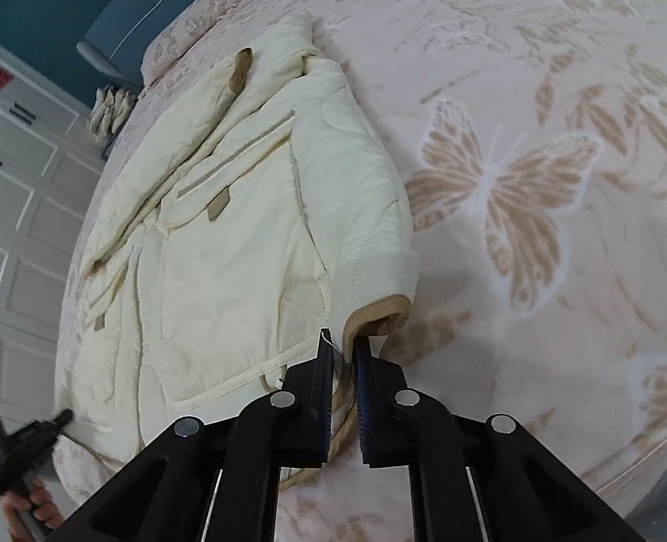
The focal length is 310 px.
[request] Does the surface at [200, 278] appear deeper in the image than the surface at [103, 296]? (Y/N)
[reply] N
[request] Can you measure the surface at [146, 227] to the surface at [98, 356]?
[reply] 17.3cm
[request] How much is the distance from the surface at [200, 278] to the surface at [103, 296]?
[reply] 26.3cm
[request] how far behind the surface at [174, 468], depth-wise, is the surface at [98, 356]?
[reply] 23.3cm
[request] From this vantage point, how far off is the surface at [146, 227]?
[reply] 33.7cm
[request] Of the two, the surface at [442, 250] and the surface at [172, 382], which one is farther back?
[reply] the surface at [172, 382]
